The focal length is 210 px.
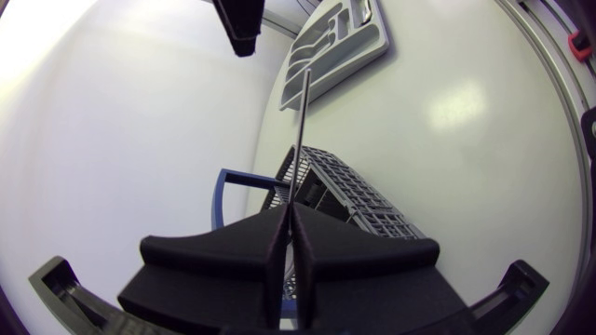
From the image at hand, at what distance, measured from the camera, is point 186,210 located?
0.671 metres

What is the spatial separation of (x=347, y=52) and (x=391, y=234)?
16.11 inches

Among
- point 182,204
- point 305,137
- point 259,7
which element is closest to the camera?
point 259,7

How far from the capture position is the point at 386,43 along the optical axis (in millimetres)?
312

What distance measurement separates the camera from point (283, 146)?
2.074 ft

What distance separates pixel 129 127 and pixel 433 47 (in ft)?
3.002

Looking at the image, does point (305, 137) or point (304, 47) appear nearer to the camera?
point (305, 137)

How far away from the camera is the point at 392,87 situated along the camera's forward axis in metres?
0.316

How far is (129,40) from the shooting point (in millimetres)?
673

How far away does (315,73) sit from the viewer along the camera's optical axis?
1.739 feet

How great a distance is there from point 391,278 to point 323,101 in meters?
0.493

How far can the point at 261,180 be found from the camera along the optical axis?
12.50 inches

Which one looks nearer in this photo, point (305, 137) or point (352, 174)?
point (352, 174)

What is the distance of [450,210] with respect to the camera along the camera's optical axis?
184mm

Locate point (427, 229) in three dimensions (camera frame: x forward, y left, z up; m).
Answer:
(0.203, -0.168, -0.094)

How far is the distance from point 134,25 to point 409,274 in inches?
47.98

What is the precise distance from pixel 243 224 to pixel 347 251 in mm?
40

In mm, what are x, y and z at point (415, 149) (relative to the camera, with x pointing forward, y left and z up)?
(252, -173, 4)

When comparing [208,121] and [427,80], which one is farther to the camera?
[208,121]

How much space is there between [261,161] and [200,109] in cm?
33.3

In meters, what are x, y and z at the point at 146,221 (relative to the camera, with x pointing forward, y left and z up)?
(0.585, 0.496, -0.241)

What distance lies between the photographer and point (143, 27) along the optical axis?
71.9 cm

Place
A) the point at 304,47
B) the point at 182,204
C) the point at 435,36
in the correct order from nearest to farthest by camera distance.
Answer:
1. the point at 435,36
2. the point at 304,47
3. the point at 182,204
